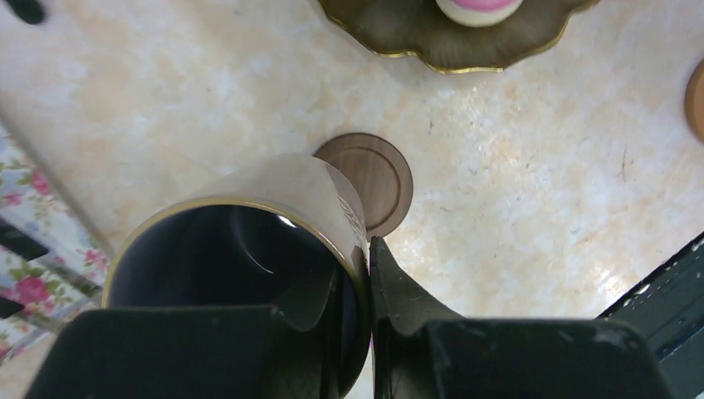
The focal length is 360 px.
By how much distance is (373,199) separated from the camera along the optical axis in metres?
0.296

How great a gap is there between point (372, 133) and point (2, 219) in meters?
0.300

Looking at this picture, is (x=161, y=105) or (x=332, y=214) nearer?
(x=332, y=214)

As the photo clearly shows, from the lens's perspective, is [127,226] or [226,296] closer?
[226,296]

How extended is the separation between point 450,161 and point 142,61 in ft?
0.847

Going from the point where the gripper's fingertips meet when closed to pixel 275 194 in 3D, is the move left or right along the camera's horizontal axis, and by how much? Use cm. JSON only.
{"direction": "left", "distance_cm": 2.7}

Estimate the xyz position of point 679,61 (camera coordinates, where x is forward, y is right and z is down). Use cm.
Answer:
(29.6, 26.8, -11.5)

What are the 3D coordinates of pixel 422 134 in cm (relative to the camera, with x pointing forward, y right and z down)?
(29.5, 5.3, -5.4)

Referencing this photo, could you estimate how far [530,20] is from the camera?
0.262 m

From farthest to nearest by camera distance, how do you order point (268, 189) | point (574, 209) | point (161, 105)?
1. point (574, 209)
2. point (161, 105)
3. point (268, 189)

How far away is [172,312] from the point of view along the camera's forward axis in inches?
1.34

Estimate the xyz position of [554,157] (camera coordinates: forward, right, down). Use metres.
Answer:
(0.302, 0.166, -0.036)

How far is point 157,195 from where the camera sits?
29.2 cm

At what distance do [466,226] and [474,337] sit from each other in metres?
0.283

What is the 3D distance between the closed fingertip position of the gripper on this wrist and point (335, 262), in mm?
37

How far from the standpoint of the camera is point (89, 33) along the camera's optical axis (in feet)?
0.899

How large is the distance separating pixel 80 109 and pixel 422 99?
0.272 m

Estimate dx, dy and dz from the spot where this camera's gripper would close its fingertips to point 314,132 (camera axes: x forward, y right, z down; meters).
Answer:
(0.142, -0.035, -0.073)

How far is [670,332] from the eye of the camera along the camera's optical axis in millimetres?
322

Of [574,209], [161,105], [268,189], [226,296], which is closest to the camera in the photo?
[268,189]

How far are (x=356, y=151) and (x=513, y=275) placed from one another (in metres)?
0.174

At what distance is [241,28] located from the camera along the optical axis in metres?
0.279

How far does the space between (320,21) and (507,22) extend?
0.141 meters

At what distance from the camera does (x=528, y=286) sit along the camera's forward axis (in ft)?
1.033

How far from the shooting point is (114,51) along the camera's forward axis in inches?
10.89

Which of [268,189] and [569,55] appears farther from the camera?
[569,55]

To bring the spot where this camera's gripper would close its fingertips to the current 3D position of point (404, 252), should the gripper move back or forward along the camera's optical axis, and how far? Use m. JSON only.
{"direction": "forward", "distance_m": 0.157}
